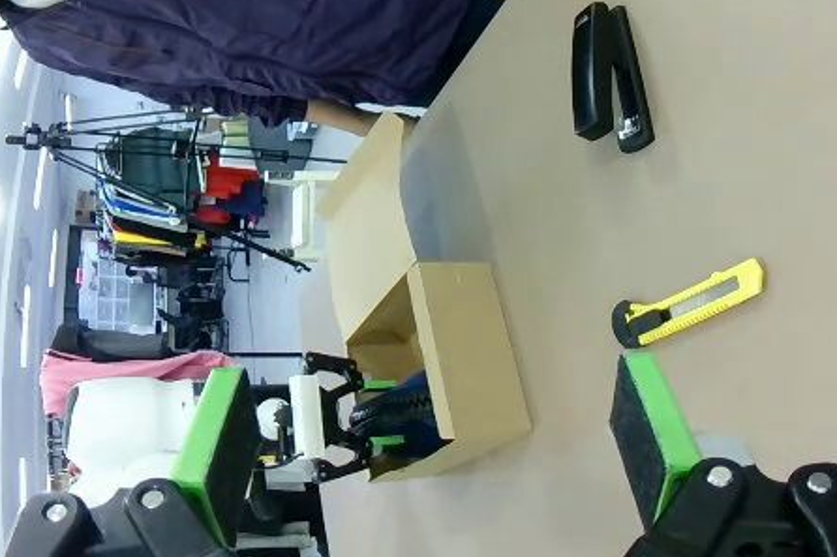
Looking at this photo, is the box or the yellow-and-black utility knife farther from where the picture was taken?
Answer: Between the box and the yellow-and-black utility knife, the object deeper in the scene is the box.
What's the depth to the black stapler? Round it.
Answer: The z-distance from the camera to the black stapler is 51 cm.
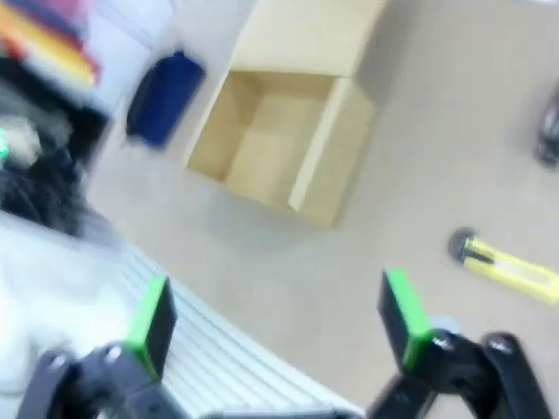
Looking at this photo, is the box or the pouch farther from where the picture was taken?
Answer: Between the box and the pouch, the object deeper in the scene is the pouch.
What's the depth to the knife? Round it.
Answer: The z-distance from the camera to the knife is 35 cm.
